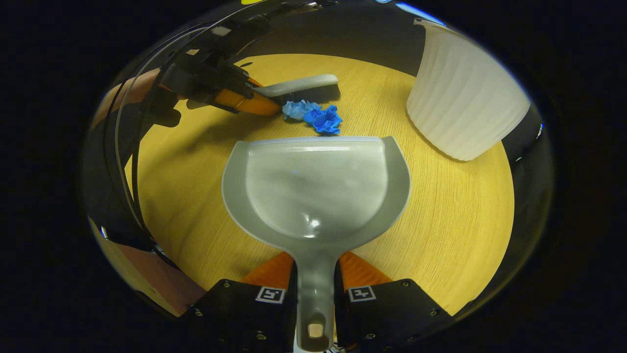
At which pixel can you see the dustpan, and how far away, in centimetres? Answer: 315,187, 18.0 centimeters
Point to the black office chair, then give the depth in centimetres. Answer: Not visible
